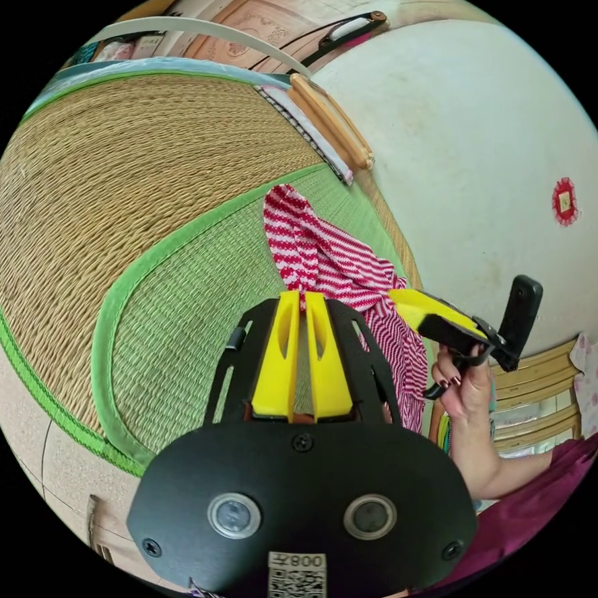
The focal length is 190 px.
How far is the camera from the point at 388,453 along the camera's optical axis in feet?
0.135

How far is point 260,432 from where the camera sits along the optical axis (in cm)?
4.9

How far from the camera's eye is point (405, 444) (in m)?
0.042

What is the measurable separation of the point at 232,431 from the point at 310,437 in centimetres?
2.4

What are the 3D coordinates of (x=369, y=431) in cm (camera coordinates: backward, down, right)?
(-4.8, 4.1, 2.2)

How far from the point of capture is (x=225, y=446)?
0.044 meters

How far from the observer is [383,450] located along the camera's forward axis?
0.138 feet

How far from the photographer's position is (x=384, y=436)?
0.149 feet

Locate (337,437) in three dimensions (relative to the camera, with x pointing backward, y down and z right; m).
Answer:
(-0.047, 0.042, 0.011)

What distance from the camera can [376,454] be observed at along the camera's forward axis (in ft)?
0.136

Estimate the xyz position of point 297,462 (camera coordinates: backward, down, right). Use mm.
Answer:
(-41, 46, -1)

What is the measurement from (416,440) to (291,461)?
0.040 m

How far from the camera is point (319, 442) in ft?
0.151

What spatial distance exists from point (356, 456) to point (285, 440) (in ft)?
0.071

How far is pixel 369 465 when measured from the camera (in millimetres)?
39
